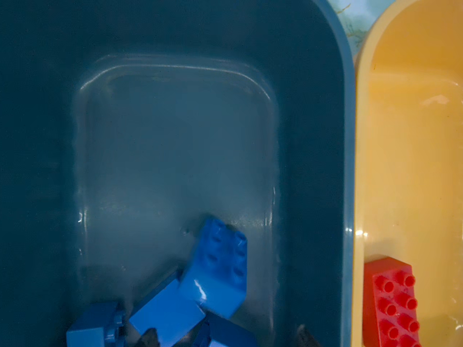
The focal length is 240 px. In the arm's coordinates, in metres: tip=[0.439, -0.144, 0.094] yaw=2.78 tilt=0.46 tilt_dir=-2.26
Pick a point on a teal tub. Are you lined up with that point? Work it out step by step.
Teal tub: pixel (13, 188)
Spot straight below the gripper: (210, 300)
Gap right in the picture ≈ -0.093 m
Gap up in the picture ≈ 0.057 m
Picture right, in the arm's axes = (cos(yaw), sin(yaw)) = (cos(2.78), sin(2.78)) = (-0.935, 0.354)
Picture up, in the arm's axes = (-sin(yaw), cos(yaw)) = (-0.354, -0.935)
Move = gap right * picture right + gap up * picture up = -0.093 * (-0.935, 0.354) + 0.057 * (-0.354, -0.935) = (0.067, -0.086) m
Target = tip + move = (0.439, -0.144) + (0.067, -0.086) = (0.506, -0.230) m
Distance to move = sqrt(0.067^2 + (-0.086)^2) = 0.109 m
Lined up (within 0.02 m)? 0.109 >= 0.02, so no
